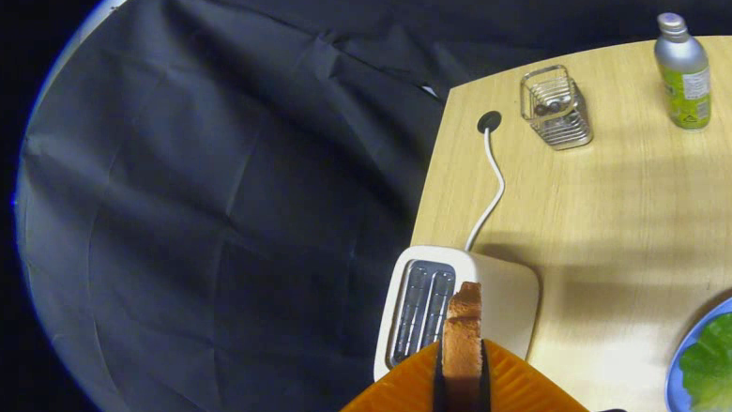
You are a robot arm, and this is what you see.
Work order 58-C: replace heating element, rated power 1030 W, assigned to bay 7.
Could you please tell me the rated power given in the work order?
1030 W
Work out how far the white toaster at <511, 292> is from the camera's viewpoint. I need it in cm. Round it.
It's roughly 29 cm from the lens.
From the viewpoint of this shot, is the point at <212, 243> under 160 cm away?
Yes.
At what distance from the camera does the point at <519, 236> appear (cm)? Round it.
That's 41 cm.
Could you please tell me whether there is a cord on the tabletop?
Yes, a white cord runs across the tabletop.
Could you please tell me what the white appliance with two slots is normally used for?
Toasting bread
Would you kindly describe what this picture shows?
A gripper with orange fingers holds a brown item above a light wooden table with a toaster, a wire basket, a bottle and a plate of greenery, beside a dark cloth.
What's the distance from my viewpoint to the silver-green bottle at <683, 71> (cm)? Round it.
Somewhere near 15 cm.
